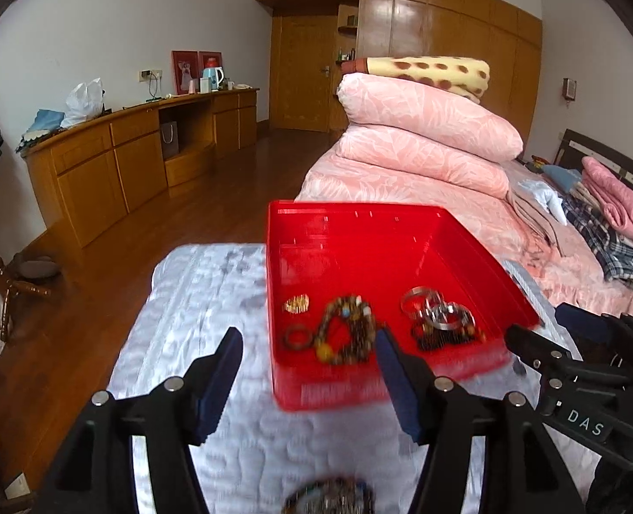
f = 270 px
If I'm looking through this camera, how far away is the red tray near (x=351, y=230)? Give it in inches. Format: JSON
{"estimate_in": 13.9}
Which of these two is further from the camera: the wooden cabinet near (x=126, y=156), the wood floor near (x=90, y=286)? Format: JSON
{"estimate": "wooden cabinet"}
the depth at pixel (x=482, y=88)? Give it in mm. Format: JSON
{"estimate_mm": 664}
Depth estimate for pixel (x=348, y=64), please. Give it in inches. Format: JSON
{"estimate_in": 29.0}
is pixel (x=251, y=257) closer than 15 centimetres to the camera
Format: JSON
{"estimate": false}
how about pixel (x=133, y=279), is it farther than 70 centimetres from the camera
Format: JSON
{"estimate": true}
